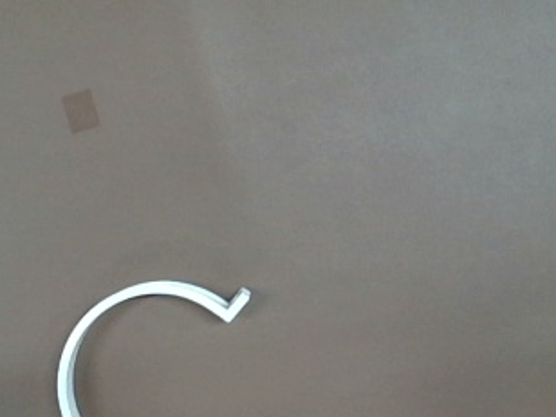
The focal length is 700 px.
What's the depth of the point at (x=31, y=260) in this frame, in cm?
53.6cm.

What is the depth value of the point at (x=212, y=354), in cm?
54.6cm.

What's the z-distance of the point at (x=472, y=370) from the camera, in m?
0.563m.

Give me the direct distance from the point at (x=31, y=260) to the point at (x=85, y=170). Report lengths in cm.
8.3cm.

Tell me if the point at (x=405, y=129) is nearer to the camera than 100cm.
Yes.

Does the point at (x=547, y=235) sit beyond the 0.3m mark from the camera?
Yes.

